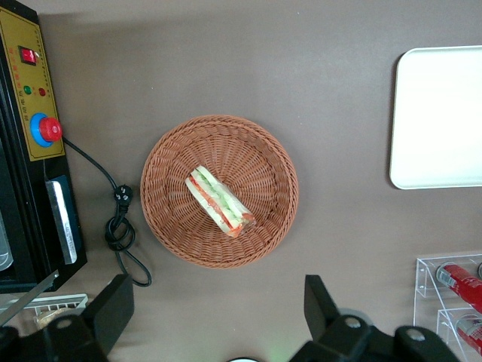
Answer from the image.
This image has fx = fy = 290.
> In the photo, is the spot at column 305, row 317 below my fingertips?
Yes.
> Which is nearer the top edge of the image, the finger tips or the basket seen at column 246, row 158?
The basket seen at column 246, row 158.
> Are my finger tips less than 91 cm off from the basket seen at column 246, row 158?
Yes.
